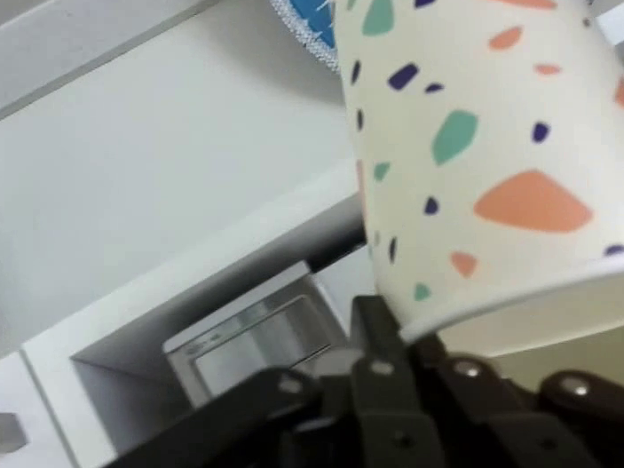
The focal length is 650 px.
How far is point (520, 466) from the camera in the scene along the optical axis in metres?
0.09

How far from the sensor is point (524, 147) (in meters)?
0.15

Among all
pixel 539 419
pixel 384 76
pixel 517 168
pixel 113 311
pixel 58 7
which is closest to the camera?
pixel 539 419

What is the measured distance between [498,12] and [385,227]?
58mm

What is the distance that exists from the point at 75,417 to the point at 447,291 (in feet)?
0.73

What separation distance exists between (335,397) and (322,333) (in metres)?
0.20

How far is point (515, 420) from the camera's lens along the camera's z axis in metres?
0.10

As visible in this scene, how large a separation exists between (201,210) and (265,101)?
0.15 meters

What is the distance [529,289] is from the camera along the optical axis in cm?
13.4

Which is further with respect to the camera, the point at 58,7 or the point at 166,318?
the point at 58,7

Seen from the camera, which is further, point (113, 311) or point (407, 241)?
point (113, 311)

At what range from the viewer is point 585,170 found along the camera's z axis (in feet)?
0.46

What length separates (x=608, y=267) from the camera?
0.429ft

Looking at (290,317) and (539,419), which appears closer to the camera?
(539,419)

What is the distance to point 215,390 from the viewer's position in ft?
1.04

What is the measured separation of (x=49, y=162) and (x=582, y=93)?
0.70 meters

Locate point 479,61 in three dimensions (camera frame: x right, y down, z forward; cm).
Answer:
(3.9, -4.1, 15.9)

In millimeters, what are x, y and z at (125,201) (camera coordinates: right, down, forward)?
(-214, -38, 736)

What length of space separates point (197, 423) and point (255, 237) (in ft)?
0.73

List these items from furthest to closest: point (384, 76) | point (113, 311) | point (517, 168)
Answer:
point (113, 311)
point (384, 76)
point (517, 168)

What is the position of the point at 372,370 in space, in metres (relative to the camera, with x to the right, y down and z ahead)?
(0.012, 0.027, 0.126)

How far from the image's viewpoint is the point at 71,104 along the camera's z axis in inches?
30.53

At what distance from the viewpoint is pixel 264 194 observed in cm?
74.0
